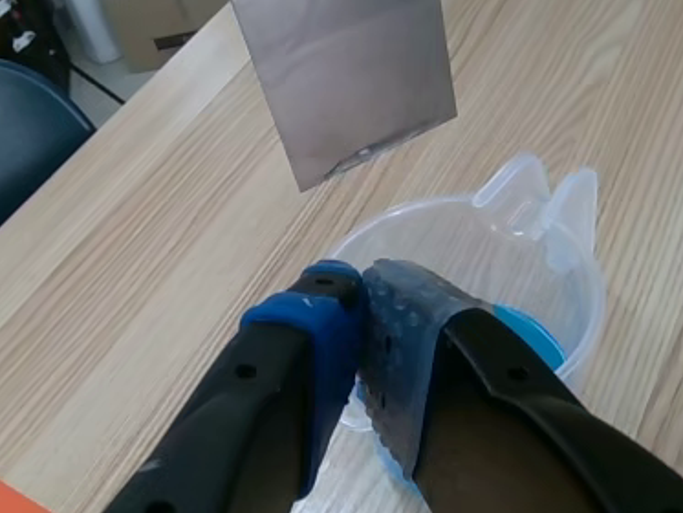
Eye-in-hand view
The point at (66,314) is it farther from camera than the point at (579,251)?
yes

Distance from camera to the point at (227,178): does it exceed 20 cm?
yes

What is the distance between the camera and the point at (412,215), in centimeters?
26.2 cm

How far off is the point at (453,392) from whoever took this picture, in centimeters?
9.7 cm

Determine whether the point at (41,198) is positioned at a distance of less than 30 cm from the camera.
no

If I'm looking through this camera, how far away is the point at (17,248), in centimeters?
44.7 cm

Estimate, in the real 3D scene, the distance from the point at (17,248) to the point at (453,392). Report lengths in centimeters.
41.5 cm

